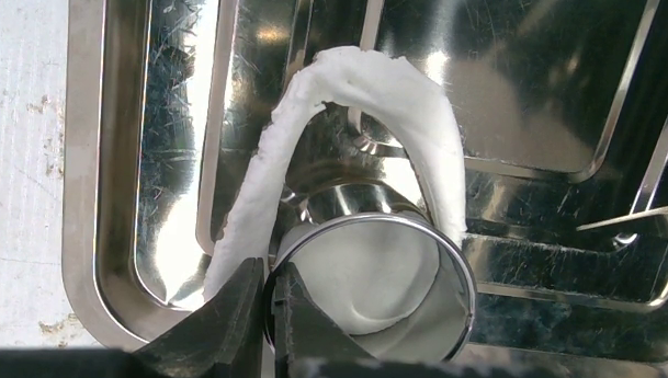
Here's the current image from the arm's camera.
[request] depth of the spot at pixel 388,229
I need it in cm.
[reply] 15.5 cm, roughly.
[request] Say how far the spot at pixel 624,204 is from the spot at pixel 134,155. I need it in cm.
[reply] They're about 17.1 cm apart.
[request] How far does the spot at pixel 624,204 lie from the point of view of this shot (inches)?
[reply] Estimated at 7.0 in.
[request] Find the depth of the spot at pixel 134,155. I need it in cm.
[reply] Close to 15.0 cm.
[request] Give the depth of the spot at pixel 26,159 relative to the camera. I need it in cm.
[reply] About 14.6 cm.
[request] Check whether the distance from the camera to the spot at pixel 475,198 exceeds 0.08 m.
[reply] Yes.
